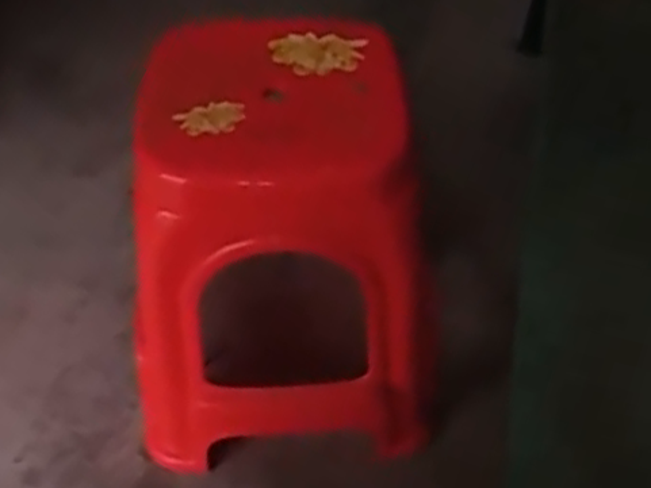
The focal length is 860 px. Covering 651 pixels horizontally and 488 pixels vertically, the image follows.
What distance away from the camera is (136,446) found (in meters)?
1.145

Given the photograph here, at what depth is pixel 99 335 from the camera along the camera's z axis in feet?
4.142

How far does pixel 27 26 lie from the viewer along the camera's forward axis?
1764 millimetres

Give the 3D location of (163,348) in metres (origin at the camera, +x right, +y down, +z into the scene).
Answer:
(-0.188, 0.121, 1.014)

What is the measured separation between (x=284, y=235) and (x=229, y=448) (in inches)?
14.27

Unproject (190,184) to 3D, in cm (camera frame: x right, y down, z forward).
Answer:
(-13.1, -5.8, 84.8)

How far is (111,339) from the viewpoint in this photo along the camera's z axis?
124.6 cm

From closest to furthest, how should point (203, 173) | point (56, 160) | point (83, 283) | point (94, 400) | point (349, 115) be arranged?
1. point (203, 173)
2. point (349, 115)
3. point (94, 400)
4. point (83, 283)
5. point (56, 160)

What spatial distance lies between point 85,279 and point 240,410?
0.446 meters

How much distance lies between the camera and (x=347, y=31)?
98.0 cm

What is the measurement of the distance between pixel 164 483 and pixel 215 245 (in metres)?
0.396

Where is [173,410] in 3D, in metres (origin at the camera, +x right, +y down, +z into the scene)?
(-0.185, 0.204, 1.073)

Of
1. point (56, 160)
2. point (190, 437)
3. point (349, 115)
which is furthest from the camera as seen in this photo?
point (56, 160)

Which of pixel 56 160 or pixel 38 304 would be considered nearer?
pixel 38 304

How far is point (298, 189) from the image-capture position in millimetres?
863

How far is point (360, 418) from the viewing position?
1013 millimetres

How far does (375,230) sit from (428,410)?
36.6cm

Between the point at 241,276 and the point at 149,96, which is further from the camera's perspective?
the point at 241,276

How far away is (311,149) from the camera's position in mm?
909

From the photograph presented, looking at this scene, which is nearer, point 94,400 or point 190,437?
point 190,437

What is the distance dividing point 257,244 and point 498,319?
461 millimetres

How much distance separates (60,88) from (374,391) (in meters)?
1.001

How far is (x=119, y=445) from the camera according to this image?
1152 millimetres
